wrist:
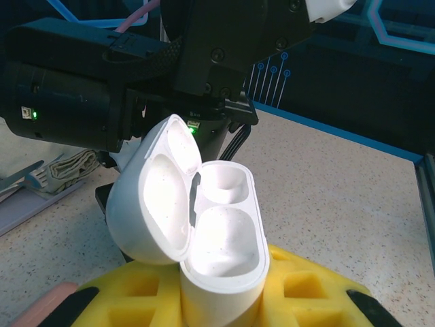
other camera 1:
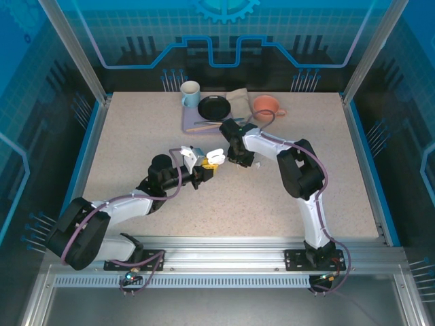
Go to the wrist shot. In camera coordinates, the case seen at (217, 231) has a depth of 0.07 metres.
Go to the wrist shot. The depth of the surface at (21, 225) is 0.30 metres.
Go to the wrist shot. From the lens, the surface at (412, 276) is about 0.32 metres away.
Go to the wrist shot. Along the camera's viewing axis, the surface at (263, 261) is 0.06 metres out.
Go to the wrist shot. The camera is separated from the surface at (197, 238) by 0.06 metres.
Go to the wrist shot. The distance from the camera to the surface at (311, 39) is 0.62 metres.
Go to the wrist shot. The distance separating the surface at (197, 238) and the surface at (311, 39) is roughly 0.67 metres.
